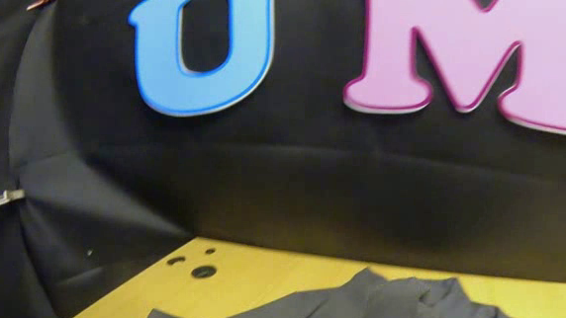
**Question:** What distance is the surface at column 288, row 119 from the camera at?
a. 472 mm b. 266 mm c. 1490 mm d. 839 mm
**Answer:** a.

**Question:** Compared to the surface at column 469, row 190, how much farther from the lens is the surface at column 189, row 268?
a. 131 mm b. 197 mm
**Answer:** b.

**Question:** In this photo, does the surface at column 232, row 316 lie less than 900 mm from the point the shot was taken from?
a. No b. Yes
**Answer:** b.

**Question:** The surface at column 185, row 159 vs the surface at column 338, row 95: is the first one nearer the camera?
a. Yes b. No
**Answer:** b.

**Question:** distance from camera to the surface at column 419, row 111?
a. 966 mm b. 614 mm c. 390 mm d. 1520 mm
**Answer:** c.

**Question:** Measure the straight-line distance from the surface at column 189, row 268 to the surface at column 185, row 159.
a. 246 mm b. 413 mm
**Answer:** a.

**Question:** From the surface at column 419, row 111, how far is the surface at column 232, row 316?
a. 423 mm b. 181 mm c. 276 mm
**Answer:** a.

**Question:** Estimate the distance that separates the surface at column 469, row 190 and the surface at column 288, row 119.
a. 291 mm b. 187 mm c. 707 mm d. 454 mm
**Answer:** a.

